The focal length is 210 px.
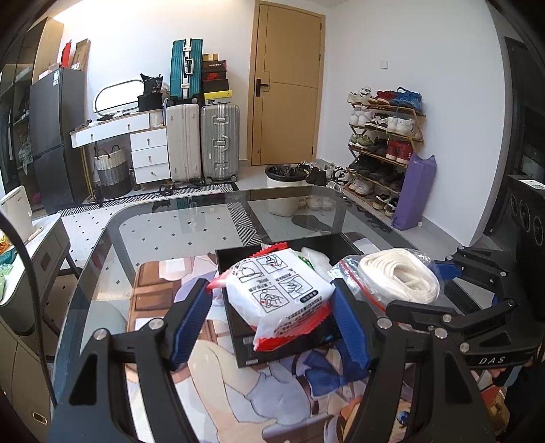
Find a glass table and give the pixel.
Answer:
(190, 218)

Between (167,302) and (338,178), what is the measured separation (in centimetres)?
199.8

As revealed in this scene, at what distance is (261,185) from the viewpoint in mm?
1869

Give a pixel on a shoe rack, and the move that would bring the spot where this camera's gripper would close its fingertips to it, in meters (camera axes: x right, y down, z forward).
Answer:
(384, 147), offset (0.905, -0.674, 1.288)

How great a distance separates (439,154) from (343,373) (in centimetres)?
162.6

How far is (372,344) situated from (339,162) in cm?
245.5

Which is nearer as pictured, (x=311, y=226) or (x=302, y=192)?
(x=311, y=226)

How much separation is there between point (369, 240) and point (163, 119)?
1.807 meters

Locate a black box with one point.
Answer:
(245,340)

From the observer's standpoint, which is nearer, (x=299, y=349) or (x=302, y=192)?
(x=299, y=349)

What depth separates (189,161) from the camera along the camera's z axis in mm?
1685

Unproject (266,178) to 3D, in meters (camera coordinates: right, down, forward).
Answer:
(-0.057, -0.485, 2.066)

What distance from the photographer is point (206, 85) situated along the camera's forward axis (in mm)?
1486

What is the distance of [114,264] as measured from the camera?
29.4 cm

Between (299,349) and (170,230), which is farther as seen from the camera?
(170,230)

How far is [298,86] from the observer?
207.2 centimetres

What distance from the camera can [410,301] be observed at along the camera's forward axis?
12.2 centimetres

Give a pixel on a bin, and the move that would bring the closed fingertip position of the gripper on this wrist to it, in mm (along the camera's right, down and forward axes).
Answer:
[285, 179], offset (79, -312, 1081)

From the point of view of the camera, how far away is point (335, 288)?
0.347 ft

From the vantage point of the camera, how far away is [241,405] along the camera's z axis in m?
0.143

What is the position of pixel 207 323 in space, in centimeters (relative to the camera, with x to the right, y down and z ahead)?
(-7.7, 11.7, 22.5)
